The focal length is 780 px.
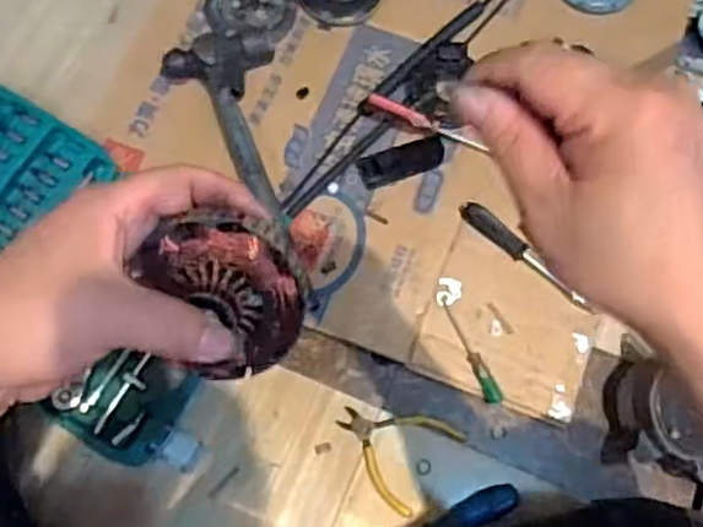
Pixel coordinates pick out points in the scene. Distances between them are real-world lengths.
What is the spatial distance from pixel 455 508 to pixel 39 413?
41.3 centimetres

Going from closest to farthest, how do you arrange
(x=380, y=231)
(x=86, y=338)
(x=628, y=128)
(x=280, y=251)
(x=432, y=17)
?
1. (x=628, y=128)
2. (x=86, y=338)
3. (x=280, y=251)
4. (x=380, y=231)
5. (x=432, y=17)

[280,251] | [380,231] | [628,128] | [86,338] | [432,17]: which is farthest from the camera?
[432,17]

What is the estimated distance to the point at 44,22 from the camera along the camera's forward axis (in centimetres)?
94.5

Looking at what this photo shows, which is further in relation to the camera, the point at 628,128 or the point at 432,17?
the point at 432,17

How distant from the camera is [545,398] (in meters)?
0.80

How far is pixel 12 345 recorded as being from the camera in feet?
0.99

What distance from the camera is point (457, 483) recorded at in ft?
2.55

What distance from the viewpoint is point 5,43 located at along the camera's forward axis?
0.93 m

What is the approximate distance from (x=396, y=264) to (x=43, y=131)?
0.40 meters

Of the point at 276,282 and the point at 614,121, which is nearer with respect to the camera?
the point at 614,121

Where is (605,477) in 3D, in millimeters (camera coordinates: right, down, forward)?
(256, 216, 786)

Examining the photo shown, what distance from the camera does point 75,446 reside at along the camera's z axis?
756 millimetres

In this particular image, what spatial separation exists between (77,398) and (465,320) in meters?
0.39

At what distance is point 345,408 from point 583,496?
0.837 feet

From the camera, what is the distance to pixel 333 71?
904 millimetres

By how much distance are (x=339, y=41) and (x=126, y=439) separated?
505 millimetres

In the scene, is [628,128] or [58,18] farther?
[58,18]

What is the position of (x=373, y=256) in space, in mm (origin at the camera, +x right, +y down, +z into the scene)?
(24, -7, 832)

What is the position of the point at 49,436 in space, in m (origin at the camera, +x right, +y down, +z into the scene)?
(-0.291, 0.168, 0.759)

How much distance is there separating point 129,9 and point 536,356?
24.33 inches

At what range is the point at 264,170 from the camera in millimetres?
837

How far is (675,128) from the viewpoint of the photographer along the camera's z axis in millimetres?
259
